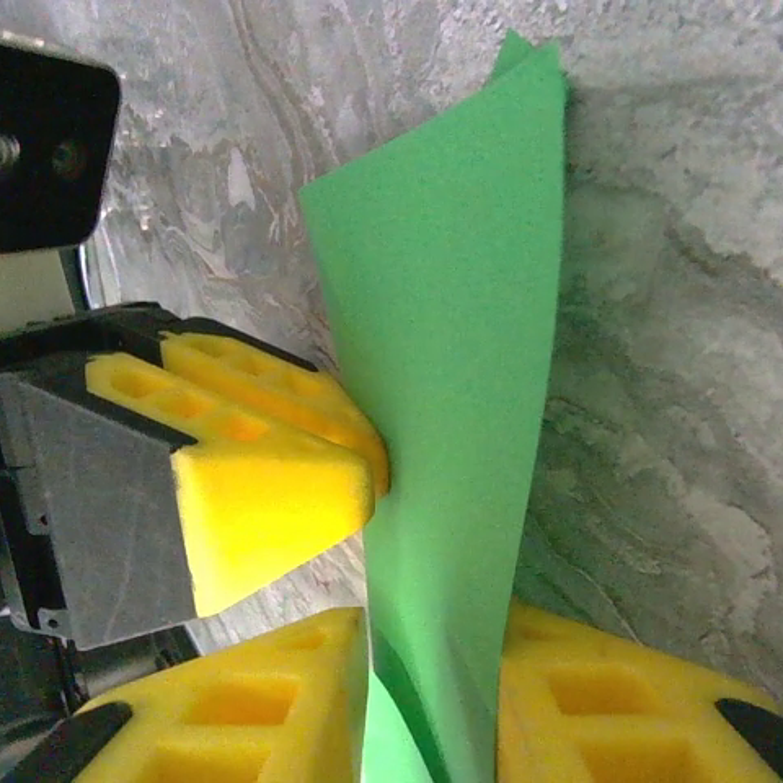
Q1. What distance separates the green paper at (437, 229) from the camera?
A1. 4.0 inches

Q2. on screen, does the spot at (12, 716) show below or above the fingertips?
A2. below

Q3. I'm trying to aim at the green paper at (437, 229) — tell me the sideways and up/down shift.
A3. right 0.1 inches and up 2.1 inches

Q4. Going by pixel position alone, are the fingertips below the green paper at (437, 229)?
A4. yes

